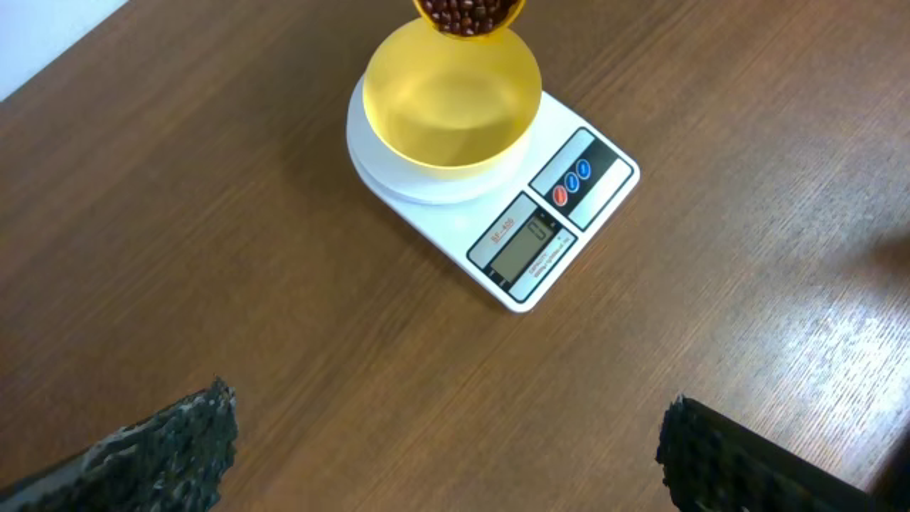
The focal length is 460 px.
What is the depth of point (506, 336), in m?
0.35
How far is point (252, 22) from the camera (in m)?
0.43
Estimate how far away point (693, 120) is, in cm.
38.7
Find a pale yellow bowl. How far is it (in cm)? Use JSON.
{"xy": [452, 90], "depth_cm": 35.4}
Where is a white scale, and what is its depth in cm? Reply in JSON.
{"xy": [514, 219], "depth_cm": 34.8}
